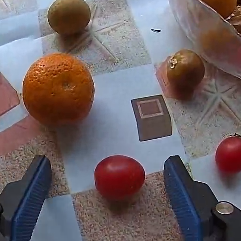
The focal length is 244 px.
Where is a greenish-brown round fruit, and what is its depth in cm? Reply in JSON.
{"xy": [69, 15], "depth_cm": 14.1}
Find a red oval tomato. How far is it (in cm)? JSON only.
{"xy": [119, 177], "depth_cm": 10.5}
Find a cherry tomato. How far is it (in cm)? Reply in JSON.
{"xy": [232, 154], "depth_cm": 11.2}
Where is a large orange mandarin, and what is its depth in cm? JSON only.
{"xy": [58, 89], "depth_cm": 10.9}
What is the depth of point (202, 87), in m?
0.144
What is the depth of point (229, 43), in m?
0.107
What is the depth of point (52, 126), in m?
0.120
